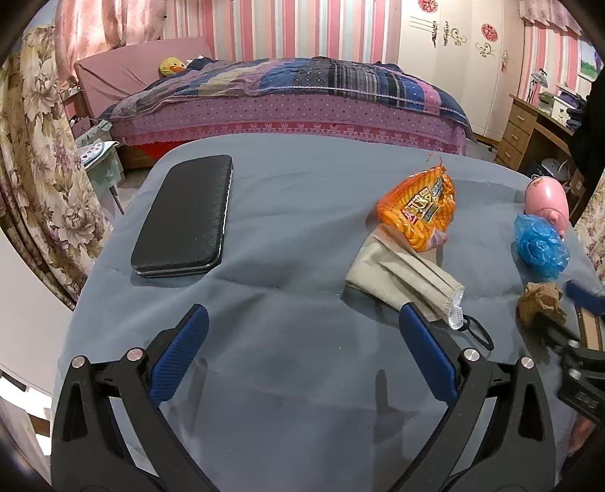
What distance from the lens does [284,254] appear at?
16.4 cm

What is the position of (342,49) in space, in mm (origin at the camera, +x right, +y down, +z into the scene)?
(470, -2261, 2037)

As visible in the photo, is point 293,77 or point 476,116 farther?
point 476,116

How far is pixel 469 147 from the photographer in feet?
5.701

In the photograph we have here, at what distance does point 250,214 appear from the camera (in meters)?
0.201

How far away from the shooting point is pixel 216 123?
98.6 cm

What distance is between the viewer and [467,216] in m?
0.206

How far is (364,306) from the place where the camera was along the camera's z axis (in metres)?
0.144

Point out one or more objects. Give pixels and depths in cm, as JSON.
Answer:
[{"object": "grey-clothed table", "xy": [302, 181], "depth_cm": 23.0}, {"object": "wrapper", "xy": [419, 204], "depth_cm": 20.6}, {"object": "mask", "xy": [404, 280], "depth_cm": 13.6}, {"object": "black flat case", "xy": [185, 215], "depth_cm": 18.3}]

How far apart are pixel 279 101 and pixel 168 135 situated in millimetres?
647

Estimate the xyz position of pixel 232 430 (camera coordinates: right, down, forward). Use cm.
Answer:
(-3.7, 10.0, 9.0)

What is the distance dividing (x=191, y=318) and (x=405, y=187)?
209 millimetres

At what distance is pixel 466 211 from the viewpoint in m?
0.210

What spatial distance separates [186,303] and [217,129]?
1.116 m

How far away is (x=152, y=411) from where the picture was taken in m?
0.040

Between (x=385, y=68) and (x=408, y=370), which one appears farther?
(x=385, y=68)

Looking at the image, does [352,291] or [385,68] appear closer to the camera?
[352,291]

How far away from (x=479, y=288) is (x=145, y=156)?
1.623 meters
